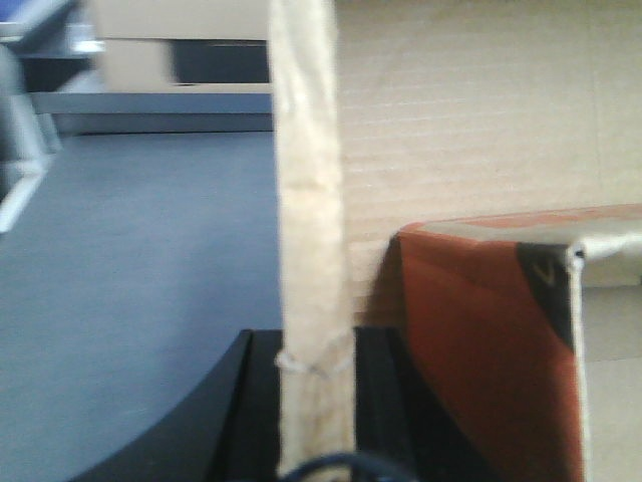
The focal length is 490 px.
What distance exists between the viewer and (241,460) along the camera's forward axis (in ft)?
0.232

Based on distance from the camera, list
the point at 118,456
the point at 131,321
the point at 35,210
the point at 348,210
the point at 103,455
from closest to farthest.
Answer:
the point at 118,456 → the point at 348,210 → the point at 103,455 → the point at 131,321 → the point at 35,210

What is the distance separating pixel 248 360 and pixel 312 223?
0.106 ft

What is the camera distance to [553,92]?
0.833 ft

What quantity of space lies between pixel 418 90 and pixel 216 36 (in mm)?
667

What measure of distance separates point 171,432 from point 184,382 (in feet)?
1.638

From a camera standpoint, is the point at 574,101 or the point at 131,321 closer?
the point at 574,101

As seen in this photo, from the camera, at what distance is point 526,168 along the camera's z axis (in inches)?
9.87

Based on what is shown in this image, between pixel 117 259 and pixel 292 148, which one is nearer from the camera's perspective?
pixel 292 148

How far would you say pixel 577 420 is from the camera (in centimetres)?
9.8

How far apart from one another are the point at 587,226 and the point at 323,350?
0.070 metres

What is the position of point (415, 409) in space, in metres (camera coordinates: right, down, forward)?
(0.016, 0.029, 0.075)

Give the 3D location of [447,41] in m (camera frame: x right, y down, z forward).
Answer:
(0.069, -0.089, 0.248)

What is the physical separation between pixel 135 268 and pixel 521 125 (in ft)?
1.818

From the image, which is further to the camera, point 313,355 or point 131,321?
point 131,321

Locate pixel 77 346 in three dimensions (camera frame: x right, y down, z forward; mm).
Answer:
(-263, 145, 564)

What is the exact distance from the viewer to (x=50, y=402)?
506 millimetres

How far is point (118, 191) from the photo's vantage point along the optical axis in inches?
31.26

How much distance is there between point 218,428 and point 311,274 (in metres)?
0.026

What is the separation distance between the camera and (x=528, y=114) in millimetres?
250

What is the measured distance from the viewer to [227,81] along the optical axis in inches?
33.77

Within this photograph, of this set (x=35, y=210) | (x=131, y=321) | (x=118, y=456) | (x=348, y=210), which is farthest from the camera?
(x=35, y=210)

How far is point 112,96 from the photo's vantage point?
0.847 m
